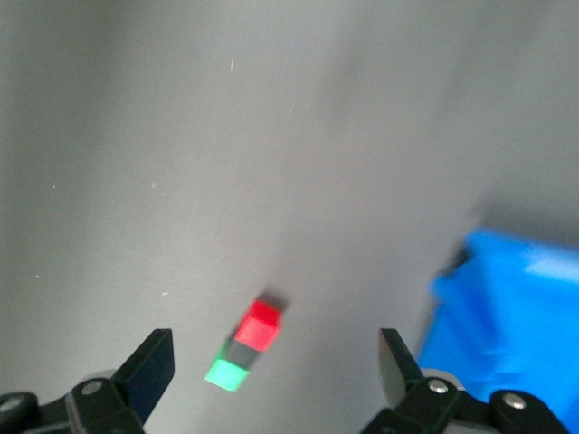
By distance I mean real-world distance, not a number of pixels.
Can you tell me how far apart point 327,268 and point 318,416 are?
21.0cm

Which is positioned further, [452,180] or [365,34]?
[452,180]

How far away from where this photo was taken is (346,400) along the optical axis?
44.4 cm

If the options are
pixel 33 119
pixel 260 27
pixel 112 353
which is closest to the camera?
pixel 260 27

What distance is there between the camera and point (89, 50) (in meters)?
0.33

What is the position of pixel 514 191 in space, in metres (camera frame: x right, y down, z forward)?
(0.232, -0.028, 0.362)

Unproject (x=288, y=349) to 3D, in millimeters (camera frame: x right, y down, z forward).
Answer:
(-4, 158, 422)

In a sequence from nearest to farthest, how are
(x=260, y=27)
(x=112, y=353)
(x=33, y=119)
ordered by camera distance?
(x=260, y=27)
(x=33, y=119)
(x=112, y=353)

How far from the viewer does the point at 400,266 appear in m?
0.39

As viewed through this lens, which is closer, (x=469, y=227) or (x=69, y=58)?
(x=69, y=58)

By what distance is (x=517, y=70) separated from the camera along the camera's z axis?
32.8cm

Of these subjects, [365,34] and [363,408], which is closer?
[365,34]

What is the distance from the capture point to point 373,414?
0.45m

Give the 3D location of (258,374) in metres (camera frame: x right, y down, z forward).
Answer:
(-0.042, 0.194, 0.432)

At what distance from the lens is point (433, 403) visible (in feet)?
0.31

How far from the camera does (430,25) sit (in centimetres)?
31.8

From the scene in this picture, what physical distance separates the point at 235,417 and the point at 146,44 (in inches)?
17.50

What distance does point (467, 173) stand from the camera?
35.7 centimetres

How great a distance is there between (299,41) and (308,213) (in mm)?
167

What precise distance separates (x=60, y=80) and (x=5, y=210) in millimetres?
154

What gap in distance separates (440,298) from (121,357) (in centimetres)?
38.7

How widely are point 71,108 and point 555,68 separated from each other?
1.534 feet

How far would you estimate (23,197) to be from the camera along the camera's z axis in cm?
36.6
